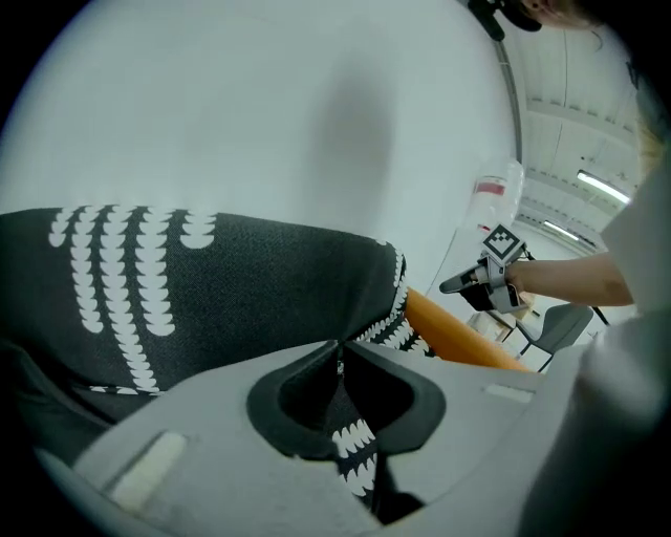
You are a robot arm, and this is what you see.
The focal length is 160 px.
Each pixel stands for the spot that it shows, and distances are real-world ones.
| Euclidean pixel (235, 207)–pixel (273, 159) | 102 mm |
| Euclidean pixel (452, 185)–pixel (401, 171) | 381 mm |
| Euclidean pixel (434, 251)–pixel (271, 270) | 752 mm |
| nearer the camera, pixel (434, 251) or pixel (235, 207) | pixel (235, 207) |
